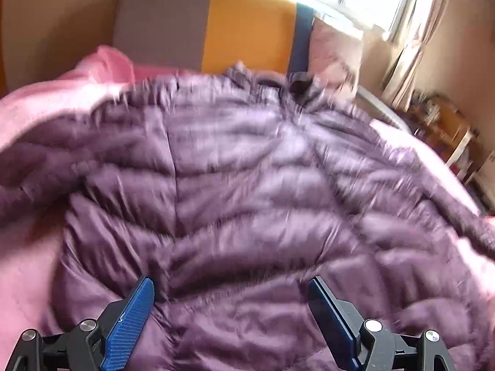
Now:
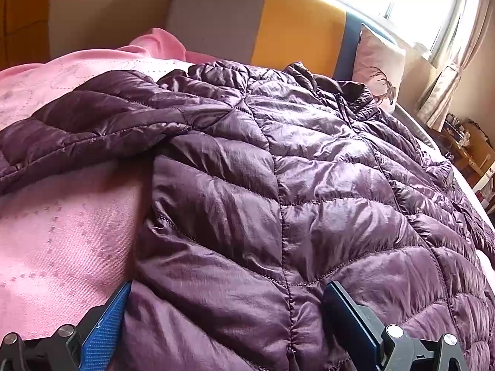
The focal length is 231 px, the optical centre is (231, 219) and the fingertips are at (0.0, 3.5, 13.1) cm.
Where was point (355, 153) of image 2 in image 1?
[284, 155]
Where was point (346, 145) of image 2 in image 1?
[275, 148]
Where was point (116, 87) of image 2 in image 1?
[42, 134]
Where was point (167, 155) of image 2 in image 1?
[79, 198]
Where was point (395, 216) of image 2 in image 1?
[320, 226]
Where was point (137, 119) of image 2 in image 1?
[54, 165]
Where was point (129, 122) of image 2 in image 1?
[47, 170]
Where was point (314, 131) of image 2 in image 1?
[238, 140]
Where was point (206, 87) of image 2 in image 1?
[122, 115]
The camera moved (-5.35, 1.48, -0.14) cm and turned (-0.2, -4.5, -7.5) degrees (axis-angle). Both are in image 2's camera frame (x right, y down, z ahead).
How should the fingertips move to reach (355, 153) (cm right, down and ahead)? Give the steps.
In image 1: (284, 155)
Lens distortion: too large to triangulate
Estimated depth ≈ 20.7 cm
Right of the camera ≈ 12.8 cm
Down from the camera ≈ -6.8 cm
Offset = (right, down, depth) − fingertips = (12.8, -6.8, 20.7) − (0.0, 3.5, 13.1) = (12.8, -10.3, 7.6) cm
If I closed now, would that point be between the fingertips? no
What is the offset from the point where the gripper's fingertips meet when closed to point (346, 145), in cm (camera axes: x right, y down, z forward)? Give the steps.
In image 1: (275, 148)
Lens distortion: too large to triangulate
Estimated depth ≈ 21.4 cm
Right of the camera ≈ 12.1 cm
Down from the camera ≈ -7.8 cm
Offset = (right, down, depth) − fingertips = (12.1, -7.8, 21.4) − (0.0, 3.5, 13.1) = (12.1, -11.3, 8.3) cm
If I closed now, would that point be between the fingertips? no
